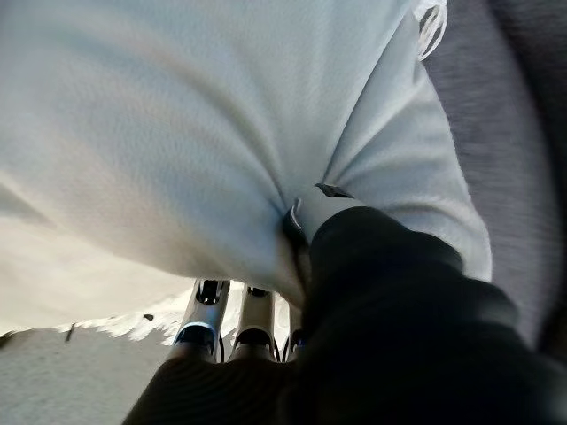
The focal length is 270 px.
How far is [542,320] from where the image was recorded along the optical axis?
29.6 cm

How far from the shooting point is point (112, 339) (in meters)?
0.377

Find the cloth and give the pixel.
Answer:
[177,115]
